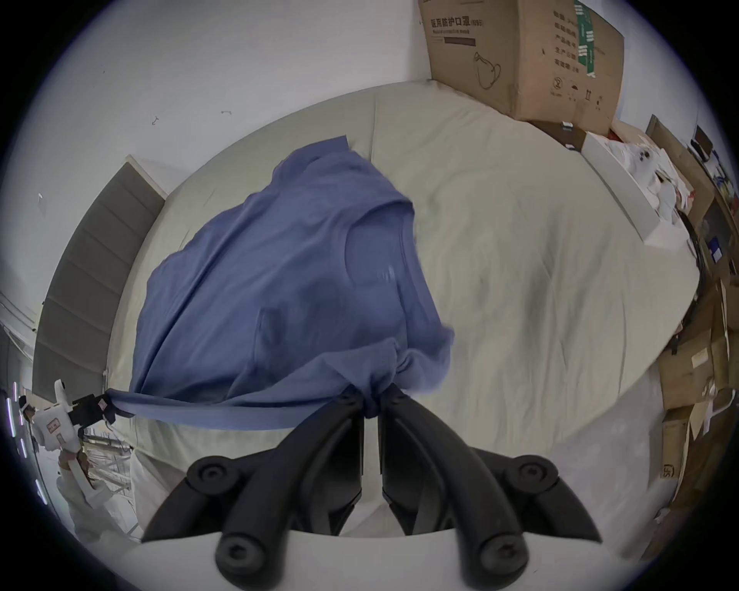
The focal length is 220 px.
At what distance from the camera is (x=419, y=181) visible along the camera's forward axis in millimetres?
297

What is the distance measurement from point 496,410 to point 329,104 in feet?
3.259

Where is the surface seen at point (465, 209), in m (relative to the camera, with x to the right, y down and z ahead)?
(0.128, -0.115, 0.258)

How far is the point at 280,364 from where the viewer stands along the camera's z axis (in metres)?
0.216

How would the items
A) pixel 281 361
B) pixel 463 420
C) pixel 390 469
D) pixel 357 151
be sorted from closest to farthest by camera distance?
1. pixel 390 469
2. pixel 463 420
3. pixel 281 361
4. pixel 357 151

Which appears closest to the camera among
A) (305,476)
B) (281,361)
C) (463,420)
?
(305,476)

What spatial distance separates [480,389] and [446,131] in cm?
47.3

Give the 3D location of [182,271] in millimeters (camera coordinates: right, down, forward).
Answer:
(-389, -52, 346)

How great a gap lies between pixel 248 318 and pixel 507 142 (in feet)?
1.842

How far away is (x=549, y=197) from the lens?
0.793 feet

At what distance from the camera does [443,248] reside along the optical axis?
0.240 metres

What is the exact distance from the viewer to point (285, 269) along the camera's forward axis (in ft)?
0.897

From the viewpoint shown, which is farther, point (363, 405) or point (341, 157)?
point (341, 157)

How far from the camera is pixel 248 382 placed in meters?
0.210

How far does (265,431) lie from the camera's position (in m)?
0.199

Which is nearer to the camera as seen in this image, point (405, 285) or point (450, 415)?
point (450, 415)

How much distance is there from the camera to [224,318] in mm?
266

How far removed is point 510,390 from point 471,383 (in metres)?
0.041

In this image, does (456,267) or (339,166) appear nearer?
(456,267)

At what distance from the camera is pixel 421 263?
0.237 metres

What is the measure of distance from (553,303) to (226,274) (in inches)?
17.83

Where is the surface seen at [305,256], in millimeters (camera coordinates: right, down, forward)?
(-83, -51, 273)

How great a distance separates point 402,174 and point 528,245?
0.708 feet
